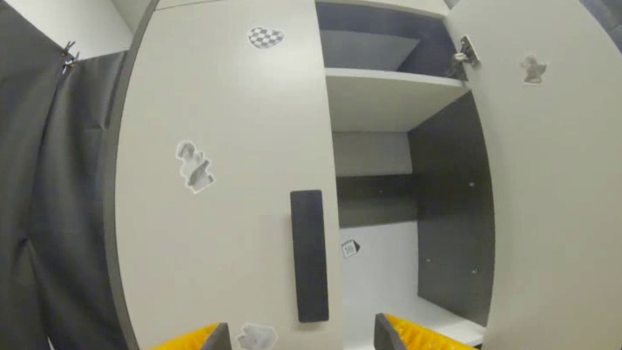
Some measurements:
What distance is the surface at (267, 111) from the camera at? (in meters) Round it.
It's roughly 0.34 meters from the lens.
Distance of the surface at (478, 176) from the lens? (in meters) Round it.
The depth is 0.41 meters.
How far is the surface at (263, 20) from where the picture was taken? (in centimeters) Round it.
Roughly 37 centimeters.
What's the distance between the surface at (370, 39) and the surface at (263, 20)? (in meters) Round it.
0.25 meters
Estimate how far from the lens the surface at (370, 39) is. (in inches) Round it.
Maybe 20 inches.
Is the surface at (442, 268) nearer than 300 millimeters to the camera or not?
Nope.
